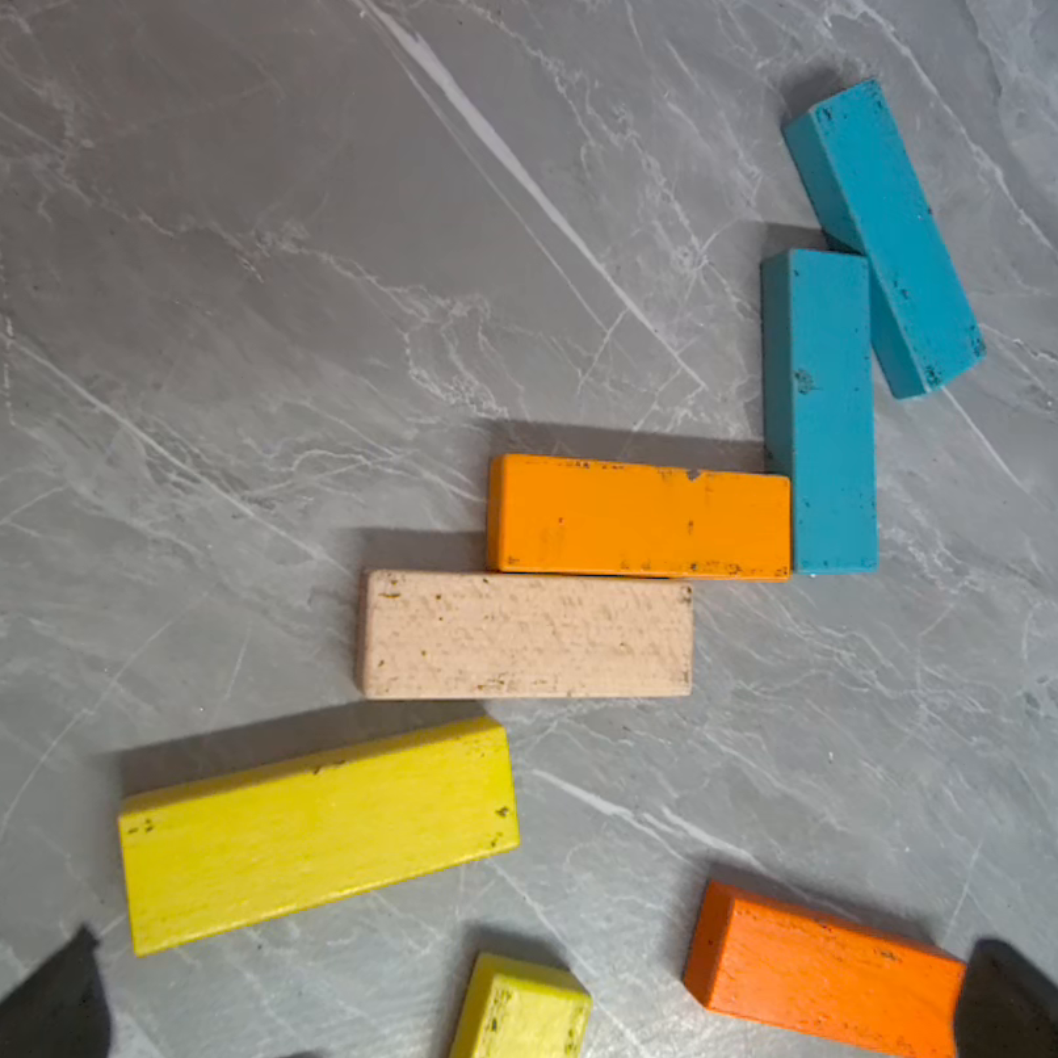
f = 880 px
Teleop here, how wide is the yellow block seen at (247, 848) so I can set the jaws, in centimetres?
Looks like 3.1 centimetres.
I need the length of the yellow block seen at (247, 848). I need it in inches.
Probably 3.4 inches.
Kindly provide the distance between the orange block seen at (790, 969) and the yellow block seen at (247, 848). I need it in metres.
Around 0.150 metres, point to point.
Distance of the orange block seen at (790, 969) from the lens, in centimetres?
The camera is 24.3 centimetres from the orange block seen at (790, 969).
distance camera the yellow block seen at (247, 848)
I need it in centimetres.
That's 19.6 centimetres.
